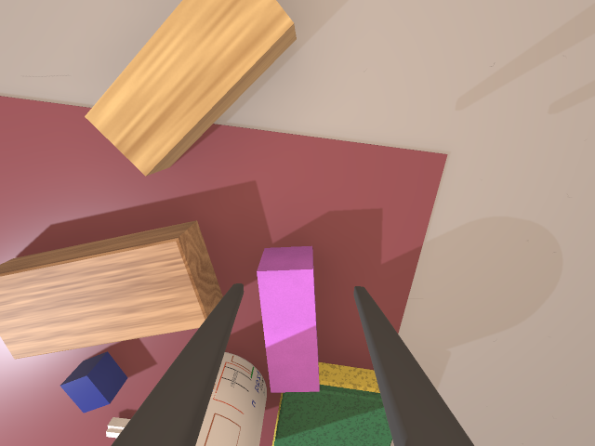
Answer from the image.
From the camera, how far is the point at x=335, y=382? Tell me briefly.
Maybe 19.5 cm.
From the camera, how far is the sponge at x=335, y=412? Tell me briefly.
Maybe 19.2 cm.
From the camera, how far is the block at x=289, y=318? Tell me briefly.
Maybe 16.6 cm.
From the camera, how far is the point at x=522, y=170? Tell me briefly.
Maybe 16.8 cm.
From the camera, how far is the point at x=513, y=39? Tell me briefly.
Maybe 14.9 cm.
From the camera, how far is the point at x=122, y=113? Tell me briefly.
Maybe 13.8 cm.
